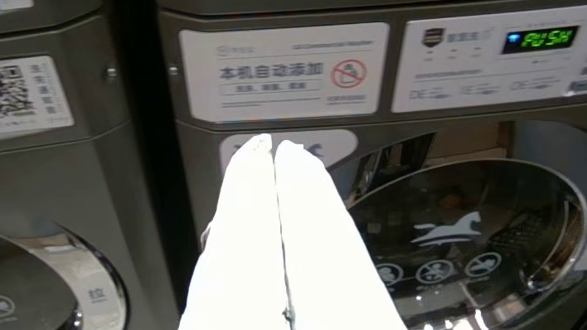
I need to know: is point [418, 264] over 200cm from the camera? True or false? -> false
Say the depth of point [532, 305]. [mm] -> ~941mm
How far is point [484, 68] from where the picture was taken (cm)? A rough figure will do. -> ~57cm
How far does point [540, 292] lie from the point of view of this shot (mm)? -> ~922mm
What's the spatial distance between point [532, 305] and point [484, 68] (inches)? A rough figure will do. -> ~21in
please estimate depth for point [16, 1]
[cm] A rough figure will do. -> ~46cm
